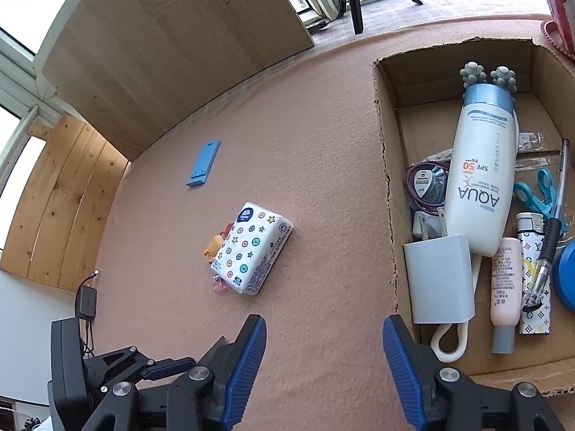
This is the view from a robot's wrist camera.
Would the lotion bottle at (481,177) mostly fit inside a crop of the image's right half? yes
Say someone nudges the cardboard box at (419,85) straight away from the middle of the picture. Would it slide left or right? right
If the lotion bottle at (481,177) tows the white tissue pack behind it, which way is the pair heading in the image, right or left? right
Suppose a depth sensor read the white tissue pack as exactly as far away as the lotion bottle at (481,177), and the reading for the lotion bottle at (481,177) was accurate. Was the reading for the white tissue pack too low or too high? too low
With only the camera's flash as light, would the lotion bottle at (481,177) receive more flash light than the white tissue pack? yes
